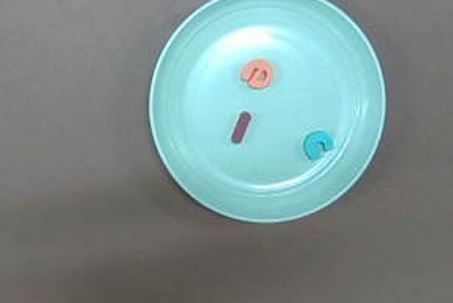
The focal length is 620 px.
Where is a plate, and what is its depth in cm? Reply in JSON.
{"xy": [308, 118], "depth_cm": 53.0}
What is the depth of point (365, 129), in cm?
52.0
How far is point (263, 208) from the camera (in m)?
0.526
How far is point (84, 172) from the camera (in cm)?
54.1
